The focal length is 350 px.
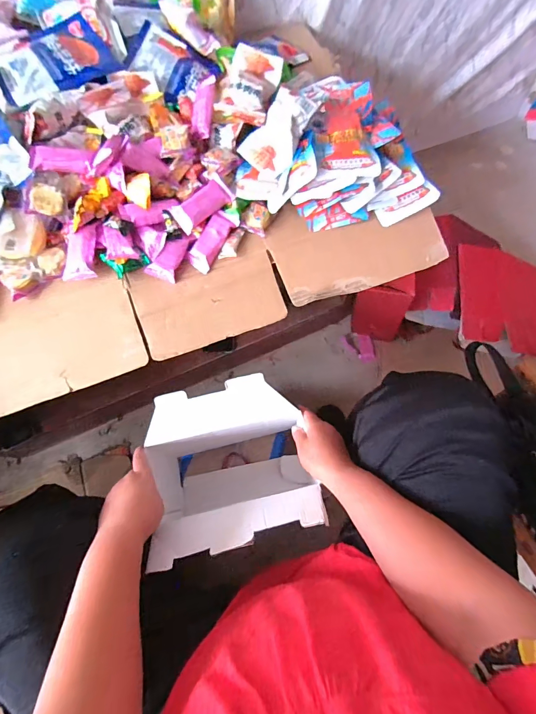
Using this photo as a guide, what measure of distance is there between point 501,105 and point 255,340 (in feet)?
3.785

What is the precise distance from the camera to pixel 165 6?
58.4 cm

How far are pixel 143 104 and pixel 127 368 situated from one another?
0.424 metres

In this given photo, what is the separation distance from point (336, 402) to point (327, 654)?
75.1 cm

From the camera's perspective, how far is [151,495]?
489 mm

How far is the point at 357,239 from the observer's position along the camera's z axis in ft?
1.880

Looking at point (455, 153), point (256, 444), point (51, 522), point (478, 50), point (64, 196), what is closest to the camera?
point (51, 522)

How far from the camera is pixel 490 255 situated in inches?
34.90

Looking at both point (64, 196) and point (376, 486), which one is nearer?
point (376, 486)

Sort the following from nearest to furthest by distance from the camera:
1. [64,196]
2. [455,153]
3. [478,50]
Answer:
[64,196]
[478,50]
[455,153]

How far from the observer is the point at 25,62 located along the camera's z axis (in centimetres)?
50.5

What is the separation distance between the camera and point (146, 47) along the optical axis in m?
0.578

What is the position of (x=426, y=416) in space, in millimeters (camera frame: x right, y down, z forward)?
(200, 75, 447)

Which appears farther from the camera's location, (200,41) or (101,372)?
(200,41)

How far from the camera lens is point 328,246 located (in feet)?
1.868

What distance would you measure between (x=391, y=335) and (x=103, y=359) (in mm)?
730

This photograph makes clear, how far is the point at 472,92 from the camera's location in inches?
42.67

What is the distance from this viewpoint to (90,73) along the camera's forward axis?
534 mm

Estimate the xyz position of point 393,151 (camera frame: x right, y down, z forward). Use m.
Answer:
(0.204, -0.333, 0.573)

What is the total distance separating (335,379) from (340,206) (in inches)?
21.67

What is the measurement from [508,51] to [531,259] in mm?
610

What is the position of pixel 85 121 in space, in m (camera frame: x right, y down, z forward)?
(-0.280, -0.363, 0.545)

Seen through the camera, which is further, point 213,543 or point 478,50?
point 478,50
